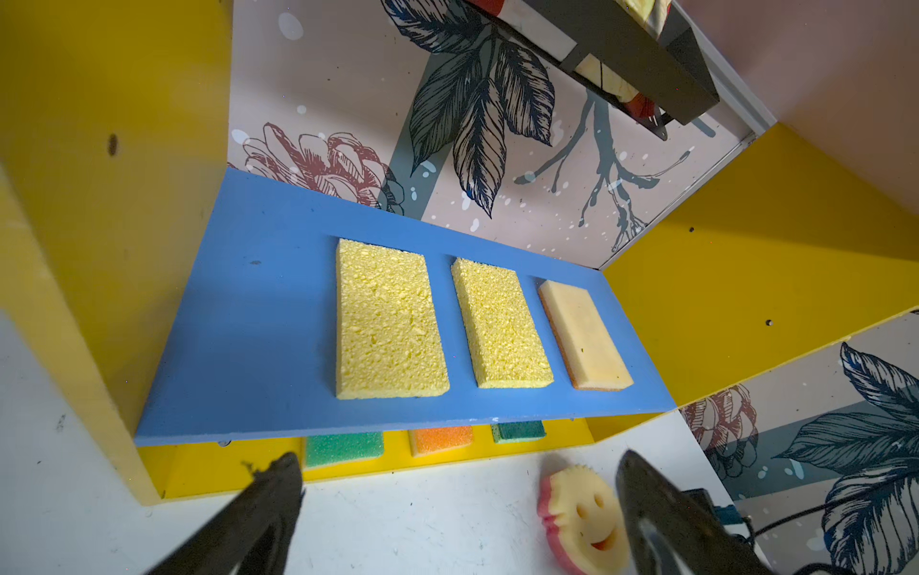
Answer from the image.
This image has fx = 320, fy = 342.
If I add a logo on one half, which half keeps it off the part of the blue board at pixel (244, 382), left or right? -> Right
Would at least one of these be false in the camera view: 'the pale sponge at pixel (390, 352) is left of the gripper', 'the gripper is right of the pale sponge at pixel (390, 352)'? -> No
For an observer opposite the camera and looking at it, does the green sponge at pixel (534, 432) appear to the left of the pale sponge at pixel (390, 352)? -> Yes
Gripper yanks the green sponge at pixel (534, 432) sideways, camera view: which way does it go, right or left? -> Left
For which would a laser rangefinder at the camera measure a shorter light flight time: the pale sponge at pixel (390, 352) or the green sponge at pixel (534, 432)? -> The pale sponge
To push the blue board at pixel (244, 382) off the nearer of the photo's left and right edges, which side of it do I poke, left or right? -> Right
